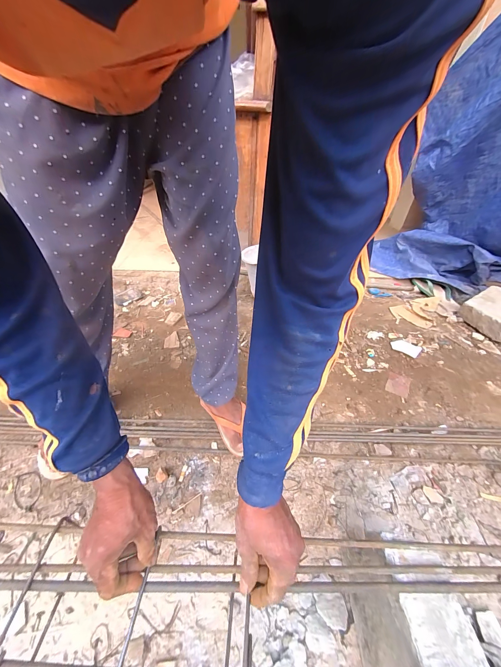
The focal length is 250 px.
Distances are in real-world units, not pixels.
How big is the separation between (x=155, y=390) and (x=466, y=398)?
0.99 meters

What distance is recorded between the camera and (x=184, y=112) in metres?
0.37

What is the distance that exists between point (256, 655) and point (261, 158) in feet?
4.43

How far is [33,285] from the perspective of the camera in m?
0.24

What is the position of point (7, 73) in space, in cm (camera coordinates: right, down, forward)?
(-29.2, -31.4, 30.4)

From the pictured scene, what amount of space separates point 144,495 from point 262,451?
0.16m

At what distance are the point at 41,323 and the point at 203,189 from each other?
297 millimetres

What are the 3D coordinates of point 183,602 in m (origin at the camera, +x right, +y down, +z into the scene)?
(-0.121, 0.489, 0.458)

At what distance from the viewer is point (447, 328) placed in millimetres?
1048

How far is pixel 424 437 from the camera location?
69.7 cm

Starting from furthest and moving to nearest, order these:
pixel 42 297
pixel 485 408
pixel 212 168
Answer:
pixel 485 408 → pixel 212 168 → pixel 42 297

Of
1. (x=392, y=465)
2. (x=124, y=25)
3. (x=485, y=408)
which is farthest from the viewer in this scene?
(x=485, y=408)

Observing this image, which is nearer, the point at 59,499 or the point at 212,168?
the point at 212,168

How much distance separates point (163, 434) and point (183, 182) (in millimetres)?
608

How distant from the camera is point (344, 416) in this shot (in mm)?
748

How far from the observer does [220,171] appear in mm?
401

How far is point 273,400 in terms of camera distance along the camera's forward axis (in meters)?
0.28

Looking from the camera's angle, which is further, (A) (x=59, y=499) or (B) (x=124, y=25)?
(A) (x=59, y=499)

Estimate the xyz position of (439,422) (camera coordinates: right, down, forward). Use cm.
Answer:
(56.0, 26.3, 74.7)

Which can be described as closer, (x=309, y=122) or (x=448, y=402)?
(x=309, y=122)

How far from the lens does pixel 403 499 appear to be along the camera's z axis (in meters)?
0.59

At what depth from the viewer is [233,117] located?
1.297 feet

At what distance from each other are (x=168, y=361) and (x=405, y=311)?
1.02 meters
